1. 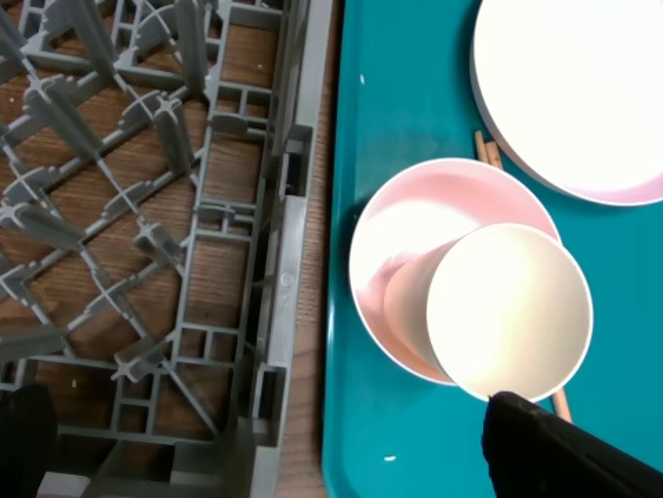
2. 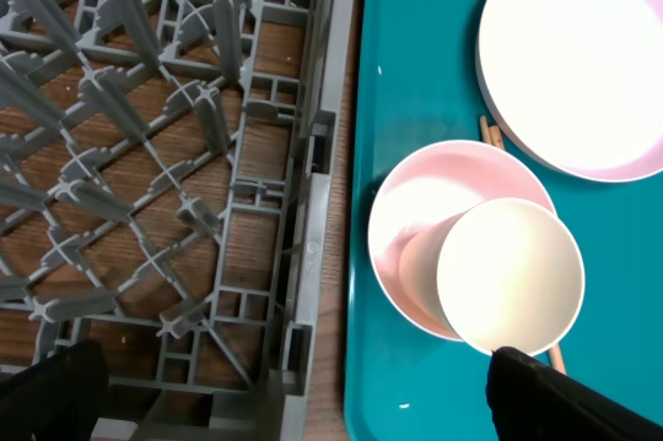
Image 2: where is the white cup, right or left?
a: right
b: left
a
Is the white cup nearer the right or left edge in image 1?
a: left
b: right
b
